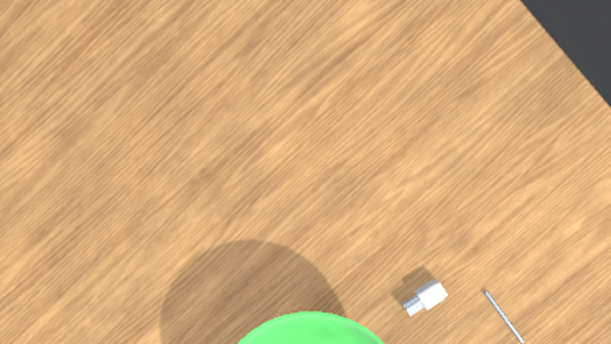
Question: Measure the plug at (x=425, y=297) to the point at (x=450, y=191), straight line.
A: 0.05 m
B: 0.10 m
C: 0.03 m
Answer: B

Question: How far is the plug at (x=425, y=297) from where the picture was taken?
A: 0.43 m
B: 0.27 m
Answer: A

Question: Are the camera and the point at (x=5, y=199) separated by more than 0.32 m?
A: No
B: Yes
Answer: B

Question: the depth at the point at (x=163, y=148)?
A: 0.24 m
B: 0.44 m
Answer: B

Question: Distance of the point at (x=150, y=293) from the lens?
A: 0.22 m
B: 1.75 m
C: 0.44 m
D: 0.88 m
Answer: C

Question: Can you tell how far the point at (x=461, y=297) is from the camera?
A: 0.45 m
B: 2.25 m
C: 0.77 m
D: 1.31 m
Answer: A

